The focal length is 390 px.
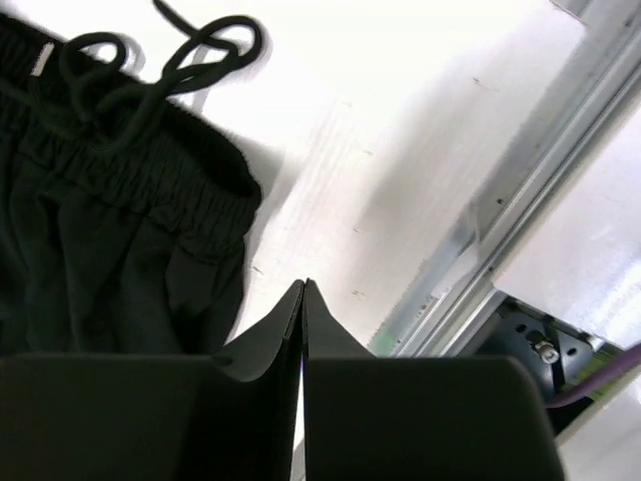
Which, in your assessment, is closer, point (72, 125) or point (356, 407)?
point (356, 407)

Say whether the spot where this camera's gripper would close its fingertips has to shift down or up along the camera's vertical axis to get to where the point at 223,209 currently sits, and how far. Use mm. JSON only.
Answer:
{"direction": "up", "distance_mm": 34}

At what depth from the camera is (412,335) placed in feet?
0.855

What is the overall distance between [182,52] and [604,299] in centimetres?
26.1

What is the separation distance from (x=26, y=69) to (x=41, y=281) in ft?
0.310

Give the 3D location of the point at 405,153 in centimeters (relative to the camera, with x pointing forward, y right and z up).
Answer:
(19.5, 4.2, 4.6)

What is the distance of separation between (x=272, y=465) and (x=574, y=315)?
0.226 m

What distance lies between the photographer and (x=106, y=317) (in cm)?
19.1

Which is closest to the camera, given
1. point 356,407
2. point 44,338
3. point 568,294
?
point 356,407

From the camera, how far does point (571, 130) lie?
200 millimetres

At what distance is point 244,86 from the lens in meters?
0.180

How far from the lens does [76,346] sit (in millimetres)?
190

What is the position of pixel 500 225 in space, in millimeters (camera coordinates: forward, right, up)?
(228, 105, 12)

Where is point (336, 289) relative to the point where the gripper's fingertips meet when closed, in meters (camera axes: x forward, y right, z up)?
(0.078, 0.015, -0.008)

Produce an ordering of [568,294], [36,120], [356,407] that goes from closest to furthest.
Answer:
[356,407] → [36,120] → [568,294]

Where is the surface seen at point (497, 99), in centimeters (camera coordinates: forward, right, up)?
(18.5, 8.4, 7.0)

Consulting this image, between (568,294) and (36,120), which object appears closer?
(36,120)

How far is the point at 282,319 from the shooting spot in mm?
104

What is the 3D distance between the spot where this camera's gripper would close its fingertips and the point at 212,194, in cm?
7.0

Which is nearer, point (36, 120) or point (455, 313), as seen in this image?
point (36, 120)

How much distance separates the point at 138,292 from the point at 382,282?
129 mm

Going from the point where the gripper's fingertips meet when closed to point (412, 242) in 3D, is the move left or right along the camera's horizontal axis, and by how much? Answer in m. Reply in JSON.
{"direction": "right", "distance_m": 0.056}

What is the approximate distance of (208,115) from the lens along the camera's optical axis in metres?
0.185

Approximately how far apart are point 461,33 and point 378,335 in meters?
0.170

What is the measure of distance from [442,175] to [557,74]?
68mm

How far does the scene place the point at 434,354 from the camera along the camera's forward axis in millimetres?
261

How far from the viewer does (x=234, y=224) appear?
0.192m
